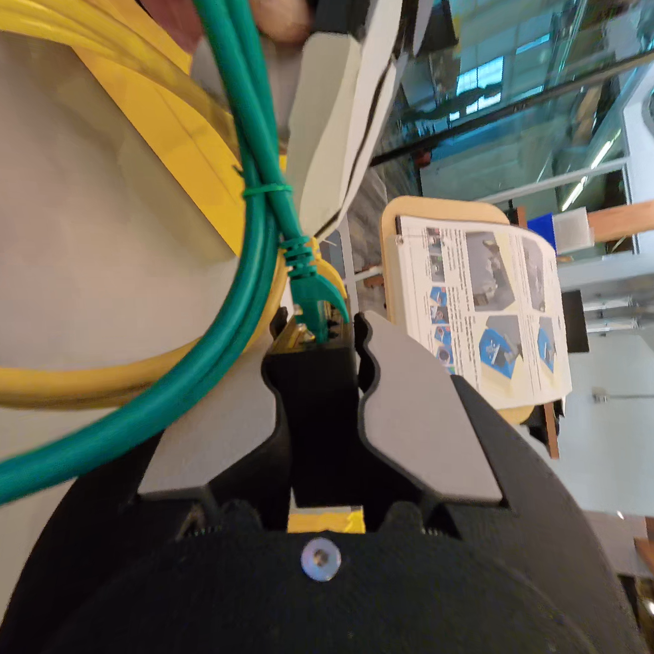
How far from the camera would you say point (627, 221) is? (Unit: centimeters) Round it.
227 cm
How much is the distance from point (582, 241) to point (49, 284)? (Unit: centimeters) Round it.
186 cm
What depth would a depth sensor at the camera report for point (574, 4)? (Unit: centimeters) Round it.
402 cm
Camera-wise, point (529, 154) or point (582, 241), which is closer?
Point (582, 241)
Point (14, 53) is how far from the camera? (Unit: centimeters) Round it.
22 cm
